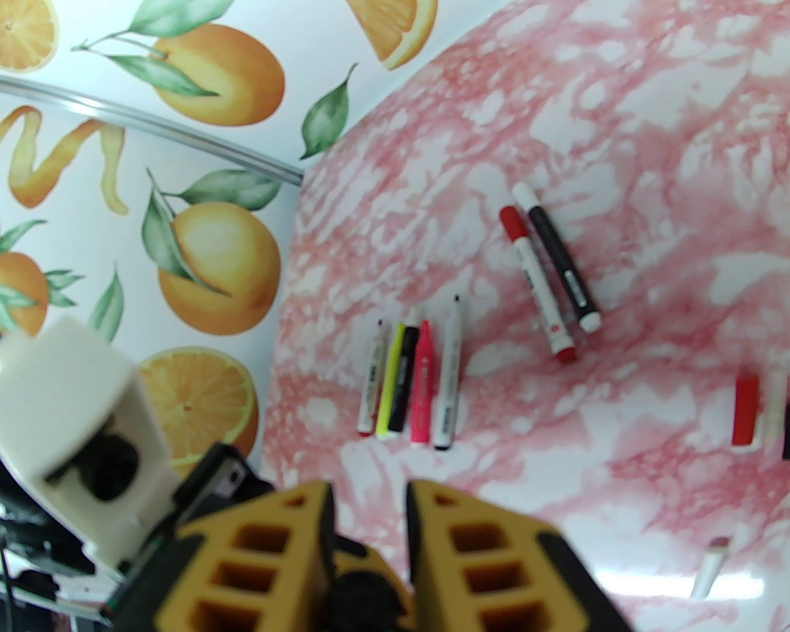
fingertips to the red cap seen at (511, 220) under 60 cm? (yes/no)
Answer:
Yes.
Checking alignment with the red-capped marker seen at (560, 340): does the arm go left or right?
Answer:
It's right for the red-capped marker seen at (560, 340).
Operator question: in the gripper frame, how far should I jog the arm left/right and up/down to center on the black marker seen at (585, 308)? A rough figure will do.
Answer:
It's 14 cm right and 4 cm down in the gripper's frame.
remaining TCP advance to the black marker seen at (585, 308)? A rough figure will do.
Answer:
16 cm or so.
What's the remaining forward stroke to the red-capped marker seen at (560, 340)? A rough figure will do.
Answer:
About 16 cm.
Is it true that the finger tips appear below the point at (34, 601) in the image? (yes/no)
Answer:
No.
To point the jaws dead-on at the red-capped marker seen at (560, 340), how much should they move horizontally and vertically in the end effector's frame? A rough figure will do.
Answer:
You'd move 13 cm right and 6 cm down.
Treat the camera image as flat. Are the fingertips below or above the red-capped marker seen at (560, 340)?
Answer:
In the camera image, the fingertips are below the red-capped marker seen at (560, 340).
